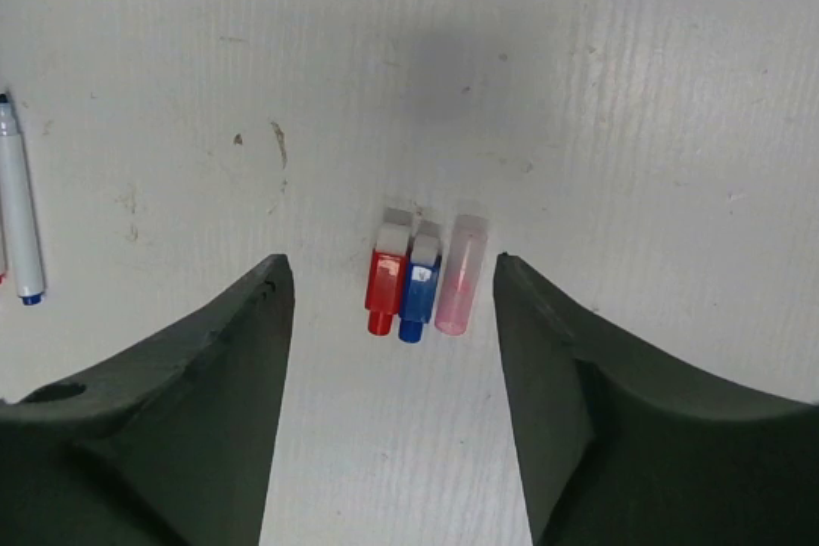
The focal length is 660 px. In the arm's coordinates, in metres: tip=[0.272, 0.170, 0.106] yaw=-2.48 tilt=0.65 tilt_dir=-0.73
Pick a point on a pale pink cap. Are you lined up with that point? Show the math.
Pale pink cap: pixel (468, 242)
Where the gripper would land, going straight down: (432, 176)
Gap right in the image ≈ 0.014 m
Gap up in the image ≈ -0.023 m
Image right, in the arm's axes = (cos(yaw), sin(yaw)) = (cos(-2.48), sin(-2.48)) = (-0.789, -0.614)
Image up, in the arm's axes = (-sin(yaw), cos(yaw)) = (0.614, -0.789)
Move = gap right × image right + gap up × image up = 0.014 × (-0.789, -0.614) + (-0.023) × (0.614, -0.789) = (-0.025, 0.010) m
Target = tip + move = (0.272, 0.170) + (-0.025, 0.010) = (0.247, 0.180) m
Distance to move = √((-0.025)² + 0.010²) = 0.027 m
Lined up (within 0.02 m)? 0.027 ≥ 0.02, so no
